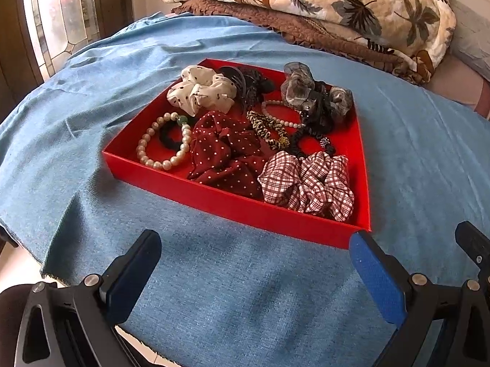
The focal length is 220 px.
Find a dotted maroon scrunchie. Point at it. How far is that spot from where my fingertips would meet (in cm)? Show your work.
Where the fingertips would meet: pixel (255, 224), depth ≈ 13.1 cm
Dotted maroon scrunchie: pixel (229, 154), depth ≈ 18.6 cm
Forward = object depth - fingertip depth = 18.6 - 13.1 = 5.5 cm
Right of the fingertips ≈ -2.2 cm
Down from the fingertips ≈ -4.5 cm
Distance = √(forward² + right² + down²) = √(5.5² + (-2.2)² + (-4.5)²) = 7.4 cm
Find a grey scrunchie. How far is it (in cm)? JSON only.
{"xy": [297, 88], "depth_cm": 25.8}
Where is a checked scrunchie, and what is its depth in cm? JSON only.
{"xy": [309, 187], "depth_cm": 17.7}
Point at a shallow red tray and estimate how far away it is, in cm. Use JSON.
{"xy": [221, 203], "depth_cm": 16.5}
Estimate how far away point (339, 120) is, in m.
0.254
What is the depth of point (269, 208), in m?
0.154
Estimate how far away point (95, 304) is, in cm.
4.8
